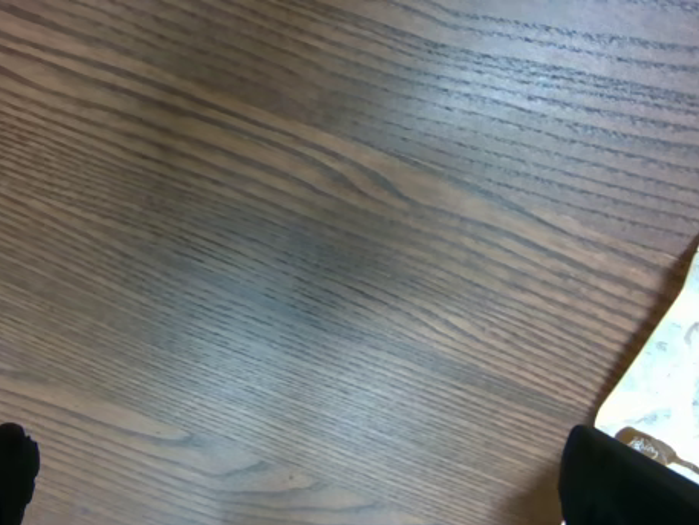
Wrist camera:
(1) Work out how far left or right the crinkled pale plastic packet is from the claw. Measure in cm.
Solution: 15.9 cm to the right
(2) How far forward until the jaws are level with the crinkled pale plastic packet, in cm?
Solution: ~8.2 cm
